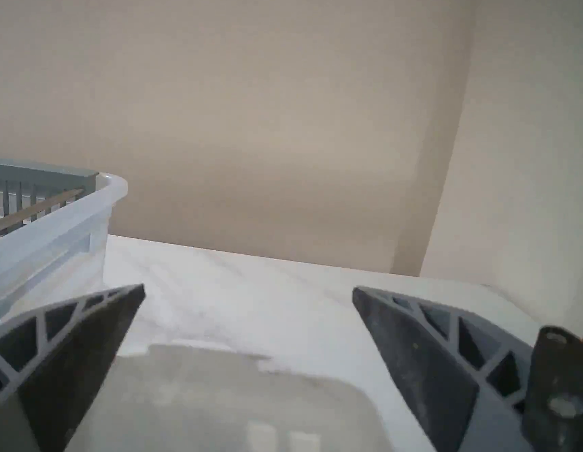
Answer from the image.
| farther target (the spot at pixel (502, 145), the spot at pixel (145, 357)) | the spot at pixel (502, 145) |
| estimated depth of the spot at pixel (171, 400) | 0.363 meters |
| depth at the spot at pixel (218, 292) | 0.613 meters |
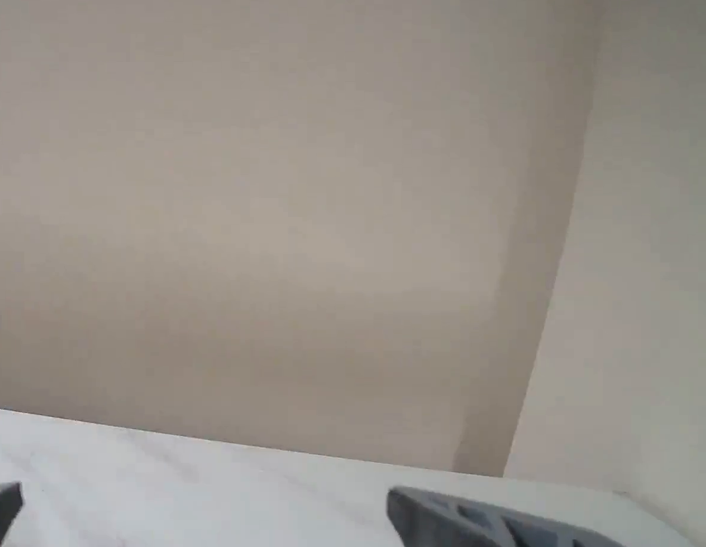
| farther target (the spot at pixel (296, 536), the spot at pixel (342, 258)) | the spot at pixel (342, 258) |
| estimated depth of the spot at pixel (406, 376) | 1.107 meters |
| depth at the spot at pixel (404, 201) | 1.055 meters |
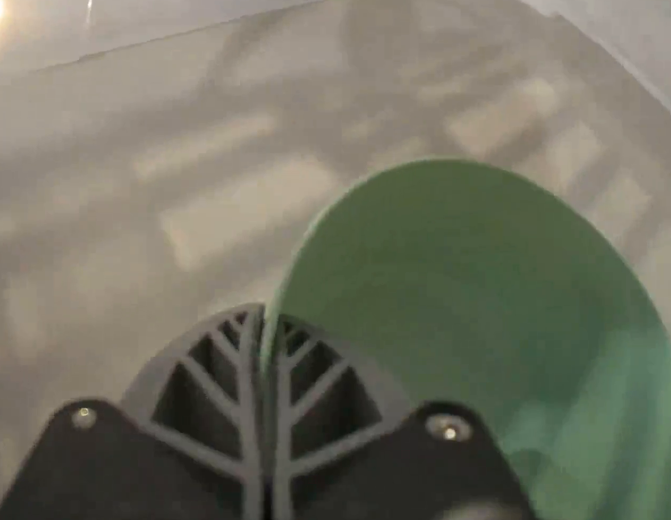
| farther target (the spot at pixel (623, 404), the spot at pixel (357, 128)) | the spot at pixel (357, 128) |
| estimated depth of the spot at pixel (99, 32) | 0.162 meters |
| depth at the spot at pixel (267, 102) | 0.202 meters |
